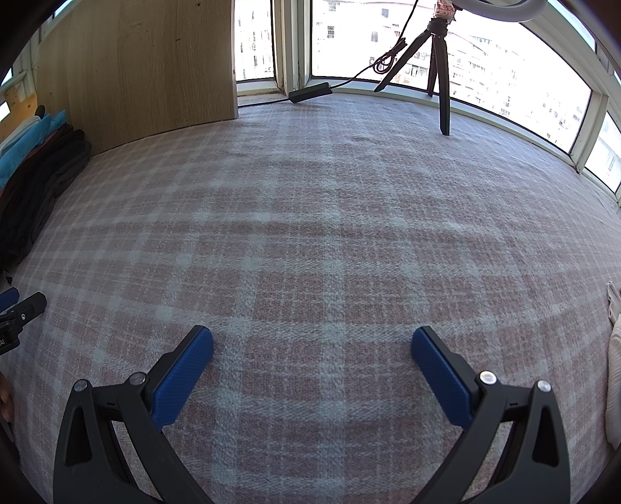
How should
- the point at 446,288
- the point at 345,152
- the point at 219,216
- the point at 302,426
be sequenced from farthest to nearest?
1. the point at 345,152
2. the point at 219,216
3. the point at 446,288
4. the point at 302,426

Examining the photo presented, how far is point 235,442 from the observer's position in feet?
0.256

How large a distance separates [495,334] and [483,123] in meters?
0.486

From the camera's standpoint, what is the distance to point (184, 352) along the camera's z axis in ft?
0.262

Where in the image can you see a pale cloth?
(615, 368)

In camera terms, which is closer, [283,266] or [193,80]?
[283,266]

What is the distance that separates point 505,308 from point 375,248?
0.101 meters

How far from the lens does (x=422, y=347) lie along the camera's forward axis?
0.093 meters

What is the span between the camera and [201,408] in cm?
8.7

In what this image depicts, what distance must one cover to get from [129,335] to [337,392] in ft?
0.410

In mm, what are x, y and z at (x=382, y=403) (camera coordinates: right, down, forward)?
(32, 67, 91)

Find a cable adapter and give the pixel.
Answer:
(311, 92)

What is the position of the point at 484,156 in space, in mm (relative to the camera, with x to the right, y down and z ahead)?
(239, -139, 243)

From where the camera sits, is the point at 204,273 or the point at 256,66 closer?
the point at 204,273

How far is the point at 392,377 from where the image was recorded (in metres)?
0.099

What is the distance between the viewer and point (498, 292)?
0.124 m

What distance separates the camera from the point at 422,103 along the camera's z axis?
13.90 inches

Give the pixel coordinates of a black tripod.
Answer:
(439, 58)

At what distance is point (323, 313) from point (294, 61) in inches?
15.62

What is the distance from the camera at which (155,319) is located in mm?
116
